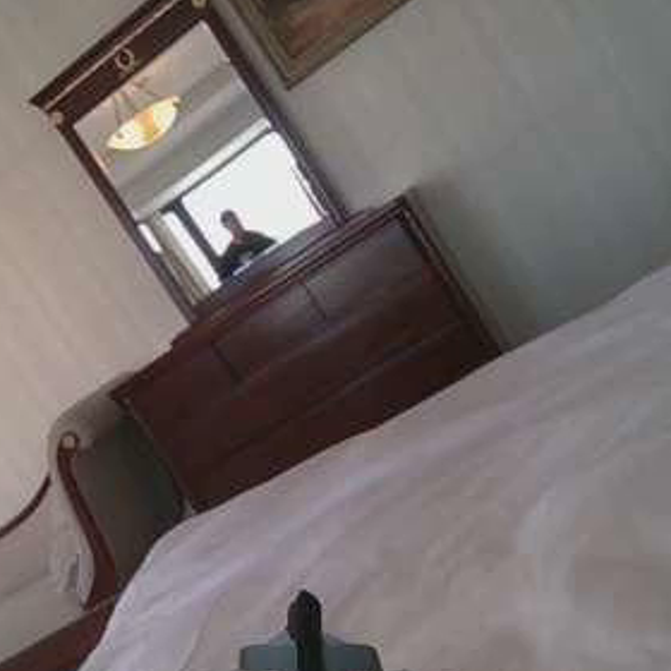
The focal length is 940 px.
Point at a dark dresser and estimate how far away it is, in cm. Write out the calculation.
Pixel: (346, 331)
Endpoints: (154, 439), (450, 270)
Span in the image = √((450 - 154)² + (439 - 270)²) = 341 px
Actual span ≈ 112.0 cm
Depth = focal length · actual span / span in the image = 940 · 112.0 / 341 = 308.7 cm
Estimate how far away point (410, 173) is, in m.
3.229
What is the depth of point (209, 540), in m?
1.388
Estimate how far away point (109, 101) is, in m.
3.328
